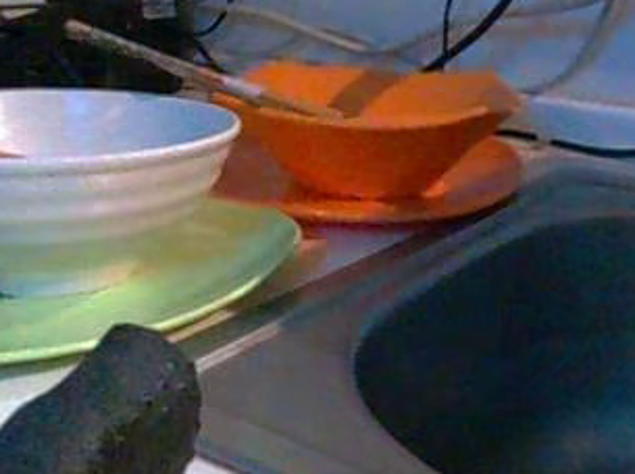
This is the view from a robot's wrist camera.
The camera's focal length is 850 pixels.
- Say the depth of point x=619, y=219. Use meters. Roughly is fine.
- approx. 0.50 meters
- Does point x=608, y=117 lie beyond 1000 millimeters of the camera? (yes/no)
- no
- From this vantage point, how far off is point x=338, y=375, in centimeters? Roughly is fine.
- approx. 30 centimeters
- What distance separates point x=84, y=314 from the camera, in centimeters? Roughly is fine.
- approx. 32 centimeters
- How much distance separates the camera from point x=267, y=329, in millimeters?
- approx. 328 millimeters
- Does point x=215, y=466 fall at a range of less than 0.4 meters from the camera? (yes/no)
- yes
